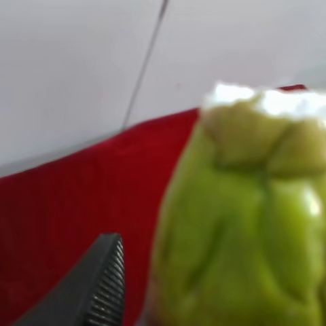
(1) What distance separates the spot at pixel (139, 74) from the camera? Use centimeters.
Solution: 41.6 cm
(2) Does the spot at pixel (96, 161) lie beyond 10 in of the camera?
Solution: yes
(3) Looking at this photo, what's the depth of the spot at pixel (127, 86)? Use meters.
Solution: 0.422 m
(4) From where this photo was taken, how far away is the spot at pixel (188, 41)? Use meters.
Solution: 0.419 m
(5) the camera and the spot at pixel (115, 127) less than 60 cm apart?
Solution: yes
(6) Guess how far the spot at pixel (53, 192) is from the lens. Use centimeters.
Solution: 40.7 cm
